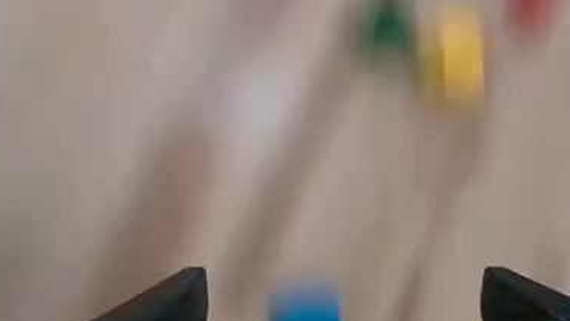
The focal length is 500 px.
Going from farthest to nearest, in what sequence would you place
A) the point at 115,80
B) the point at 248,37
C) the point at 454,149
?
the point at 454,149 > the point at 248,37 > the point at 115,80

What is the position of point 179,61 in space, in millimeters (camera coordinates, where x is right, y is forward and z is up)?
(-58, 284, 54)

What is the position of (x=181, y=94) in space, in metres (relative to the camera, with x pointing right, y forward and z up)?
(-0.057, 0.282, 0.036)

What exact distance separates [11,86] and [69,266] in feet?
0.309

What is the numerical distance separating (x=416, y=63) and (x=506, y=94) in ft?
0.257

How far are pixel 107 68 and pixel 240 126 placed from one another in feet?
0.252

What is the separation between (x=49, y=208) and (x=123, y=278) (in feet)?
0.166

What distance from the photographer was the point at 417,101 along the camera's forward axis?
1.092 ft

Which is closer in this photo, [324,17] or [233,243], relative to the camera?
[233,243]

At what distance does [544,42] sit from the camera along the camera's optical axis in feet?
1.245

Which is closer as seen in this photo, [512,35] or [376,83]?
[376,83]

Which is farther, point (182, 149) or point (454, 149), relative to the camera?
point (454, 149)

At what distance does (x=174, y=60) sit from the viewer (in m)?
0.284

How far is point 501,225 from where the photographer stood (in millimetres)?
341

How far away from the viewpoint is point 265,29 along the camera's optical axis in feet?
0.999

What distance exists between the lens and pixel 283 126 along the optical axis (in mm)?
299

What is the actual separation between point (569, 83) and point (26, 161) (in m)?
0.379

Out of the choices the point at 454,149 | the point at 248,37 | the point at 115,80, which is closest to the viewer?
the point at 115,80

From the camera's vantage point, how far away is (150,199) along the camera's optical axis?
267mm

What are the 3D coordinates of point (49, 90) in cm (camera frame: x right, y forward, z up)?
(-11.9, 26.0, 3.5)

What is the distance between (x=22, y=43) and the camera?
0.850 feet

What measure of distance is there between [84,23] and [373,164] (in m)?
0.183

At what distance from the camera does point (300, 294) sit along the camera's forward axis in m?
0.286
